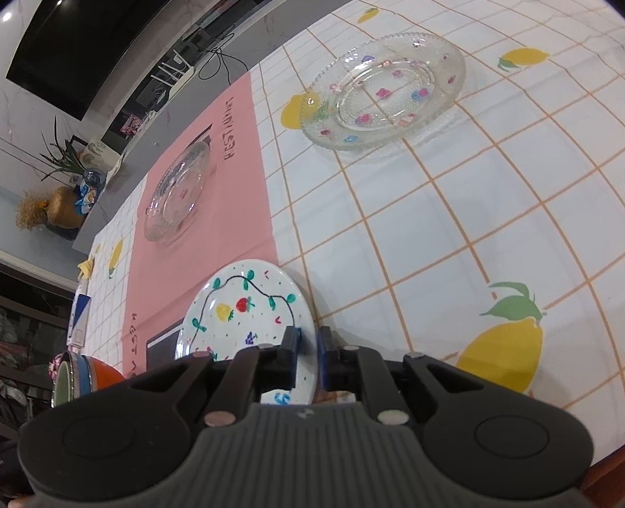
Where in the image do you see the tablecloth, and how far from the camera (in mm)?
(386, 89), 216 mm

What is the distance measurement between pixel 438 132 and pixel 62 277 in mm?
2746

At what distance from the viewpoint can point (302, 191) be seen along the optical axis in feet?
0.747

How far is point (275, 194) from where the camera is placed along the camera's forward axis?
0.245 metres

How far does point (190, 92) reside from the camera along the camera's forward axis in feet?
3.998

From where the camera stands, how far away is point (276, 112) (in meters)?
0.302

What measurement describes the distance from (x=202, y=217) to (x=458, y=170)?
25.7 centimetres

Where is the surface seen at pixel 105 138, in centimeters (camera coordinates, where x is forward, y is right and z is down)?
(148.4, -136.0, -77.9)

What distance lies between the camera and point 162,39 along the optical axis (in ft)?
3.649

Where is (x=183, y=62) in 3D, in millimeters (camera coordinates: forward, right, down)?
(1220, -676, -1027)

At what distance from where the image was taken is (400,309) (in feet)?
0.492

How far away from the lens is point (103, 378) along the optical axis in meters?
0.223

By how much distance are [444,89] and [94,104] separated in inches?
76.78

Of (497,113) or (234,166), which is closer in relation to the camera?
(497,113)

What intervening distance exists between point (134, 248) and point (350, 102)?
39.1 centimetres

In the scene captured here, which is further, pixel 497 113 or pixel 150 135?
pixel 150 135

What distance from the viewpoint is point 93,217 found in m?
1.679
